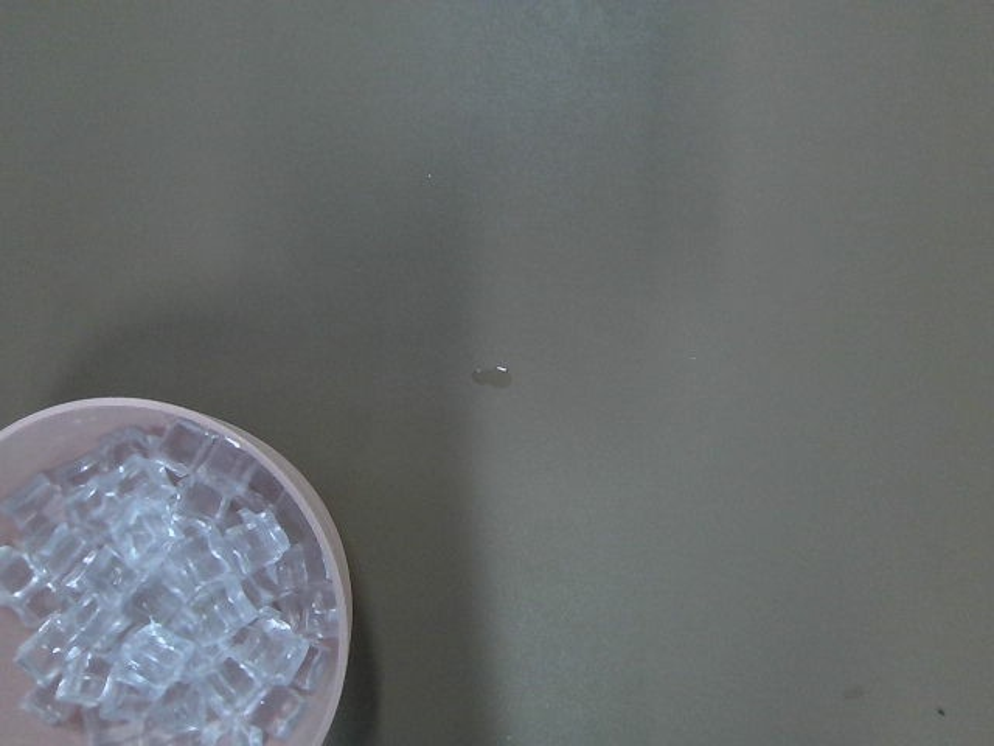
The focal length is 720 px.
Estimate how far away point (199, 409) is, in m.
0.404
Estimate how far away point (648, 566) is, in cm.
38.9
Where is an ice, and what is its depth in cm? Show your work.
Pixel: (87, 669)
Endpoints: (63, 673), (107, 685)
Size in pixels = √((107 - 63)² + (685 - 673)²) = 46 px
Real size ≈ 2.2 cm
Depth = focal length × real size / size in pixels = 720 × 2.2 / 46 = 34.4 cm
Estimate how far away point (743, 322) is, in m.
0.386
